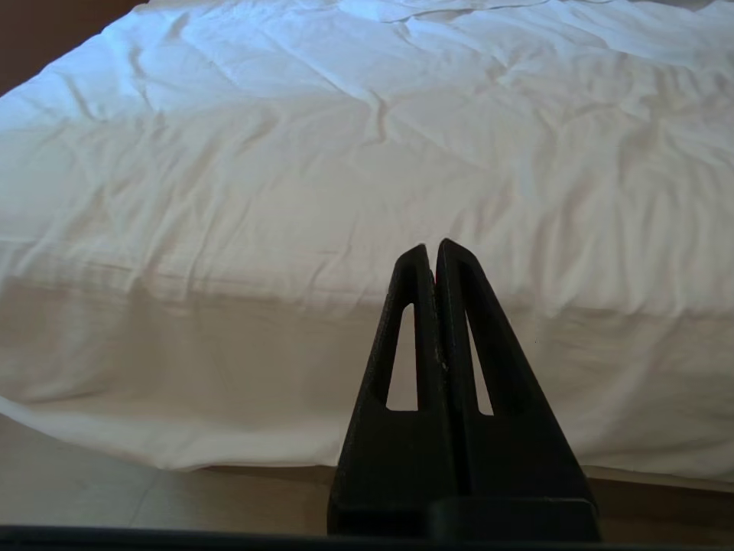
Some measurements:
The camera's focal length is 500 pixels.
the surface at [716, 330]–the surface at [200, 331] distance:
443mm
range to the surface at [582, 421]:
447mm
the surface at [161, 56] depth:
727mm
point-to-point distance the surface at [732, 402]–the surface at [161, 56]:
805mm
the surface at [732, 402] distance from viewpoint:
416mm
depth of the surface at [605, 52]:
681mm
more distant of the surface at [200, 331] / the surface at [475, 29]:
The surface at [475, 29]
